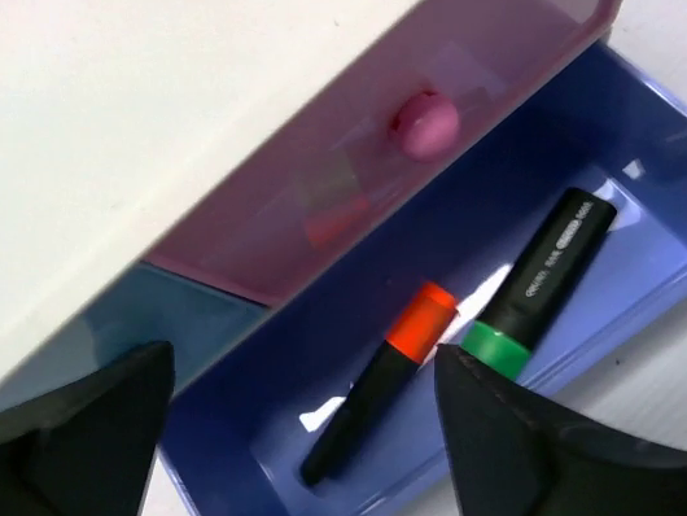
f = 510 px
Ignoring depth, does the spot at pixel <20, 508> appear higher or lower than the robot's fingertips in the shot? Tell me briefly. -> The spot at pixel <20, 508> is lower in the shot.
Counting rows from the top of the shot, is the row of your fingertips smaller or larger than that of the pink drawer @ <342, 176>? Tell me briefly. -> The row number is larger for the fingertips.
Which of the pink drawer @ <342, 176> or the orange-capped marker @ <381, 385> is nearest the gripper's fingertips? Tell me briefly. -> The pink drawer.
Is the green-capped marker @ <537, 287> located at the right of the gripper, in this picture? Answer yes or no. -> yes
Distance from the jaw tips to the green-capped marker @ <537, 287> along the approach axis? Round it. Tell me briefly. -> About 0.06m.
